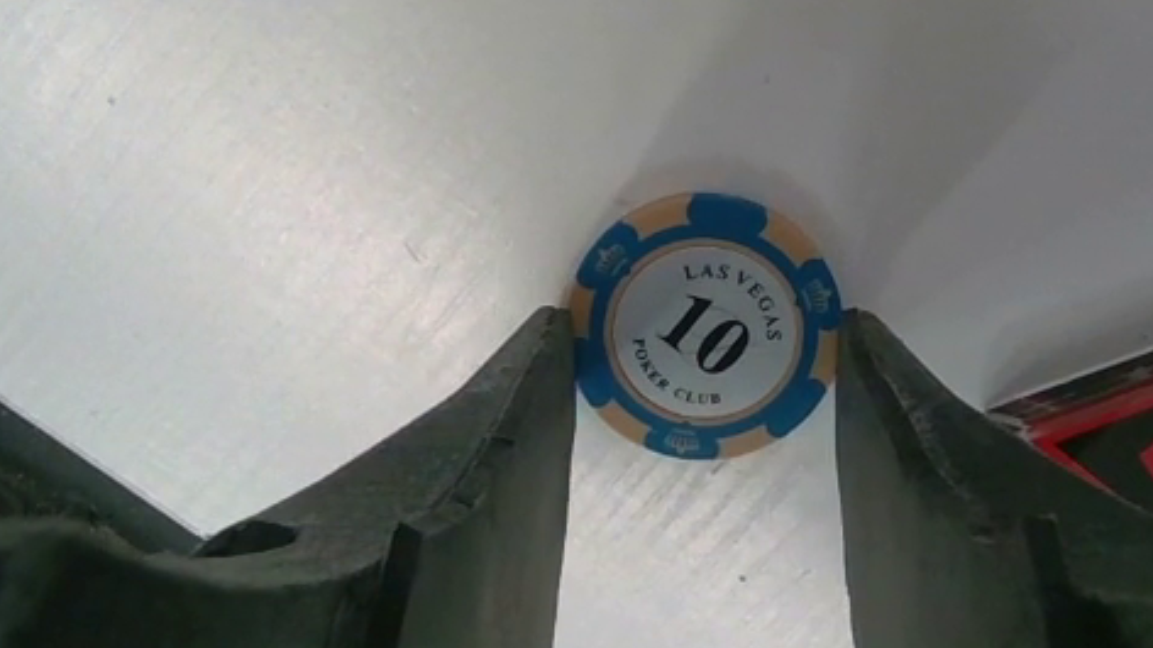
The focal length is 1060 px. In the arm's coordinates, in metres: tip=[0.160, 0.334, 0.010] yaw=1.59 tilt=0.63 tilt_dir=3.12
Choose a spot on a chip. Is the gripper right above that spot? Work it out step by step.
Chip: pixel (707, 294)
Going straight down, the gripper lands at: (708, 325)
Gap right in the picture ≈ 0.000 m
Gap up in the picture ≈ 0.005 m
Picture right, in the arm's axes = (cos(yaw), sin(yaw)) = (cos(1.59), sin(1.59)) = (-0.019, 1.000)
Picture up, in the arm's axes = (-sin(yaw), cos(yaw)) = (-1.000, -0.019)
Move = gap right * picture right + gap up * picture up = 0.000 * (-0.019, 1.000) + 0.005 * (-1.000, -0.019) = (-0.005, 0.000) m
Goal = tip + move = (0.160, 0.334) + (-0.005, 0.000) = (0.155, 0.334) m
Length of the move = sqrt((-0.005)^2 + 0.000^2) = 0.005 m
Lined up (within 0.02 m)? 0.005 < 0.02, so yes
